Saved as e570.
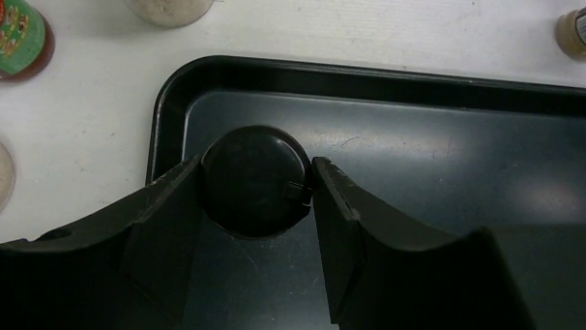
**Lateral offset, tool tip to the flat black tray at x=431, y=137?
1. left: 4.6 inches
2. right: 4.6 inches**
2

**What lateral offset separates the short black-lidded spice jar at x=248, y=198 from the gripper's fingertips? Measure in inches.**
Left: 0.1 inches

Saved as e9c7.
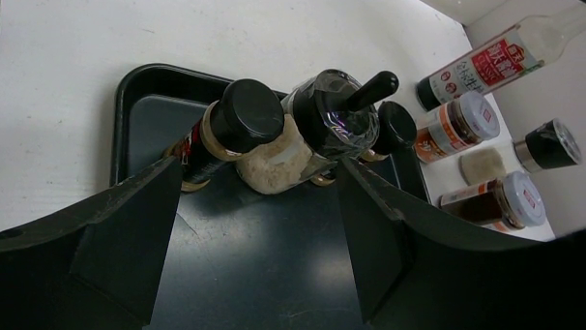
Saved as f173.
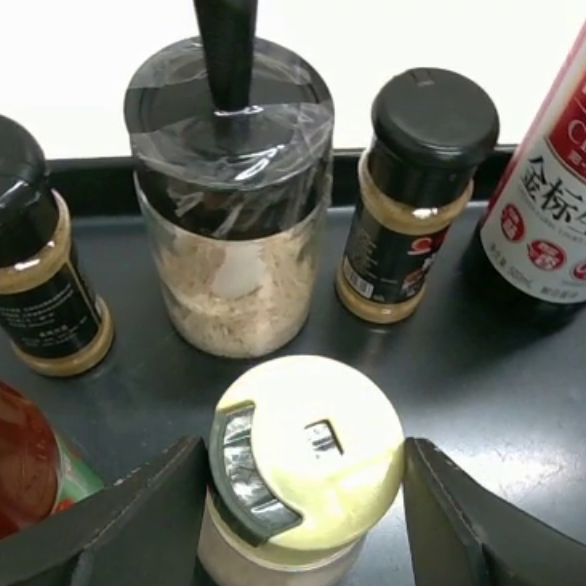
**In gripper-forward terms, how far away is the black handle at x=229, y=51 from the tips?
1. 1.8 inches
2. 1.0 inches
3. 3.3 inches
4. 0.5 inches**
3

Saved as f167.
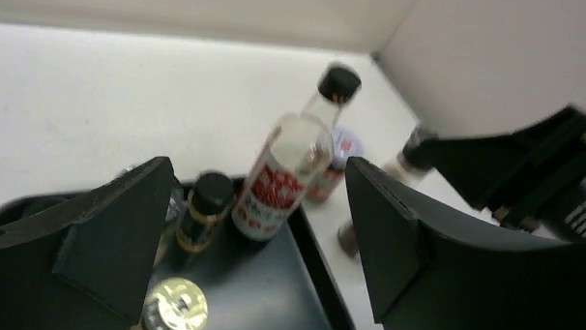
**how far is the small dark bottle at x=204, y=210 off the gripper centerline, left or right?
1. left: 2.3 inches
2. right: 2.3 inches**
1

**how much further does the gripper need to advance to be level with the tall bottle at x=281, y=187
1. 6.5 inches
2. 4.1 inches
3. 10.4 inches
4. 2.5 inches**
2

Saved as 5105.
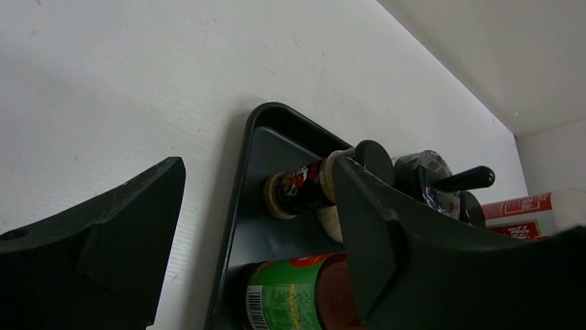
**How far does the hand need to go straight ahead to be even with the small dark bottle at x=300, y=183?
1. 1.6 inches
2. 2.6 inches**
2

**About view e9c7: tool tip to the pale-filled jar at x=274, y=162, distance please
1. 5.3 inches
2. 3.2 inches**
1

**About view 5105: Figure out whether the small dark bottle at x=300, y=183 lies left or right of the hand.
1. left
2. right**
2

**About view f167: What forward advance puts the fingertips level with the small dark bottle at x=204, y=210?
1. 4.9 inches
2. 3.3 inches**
2

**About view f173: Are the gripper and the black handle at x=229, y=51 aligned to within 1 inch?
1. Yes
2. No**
2

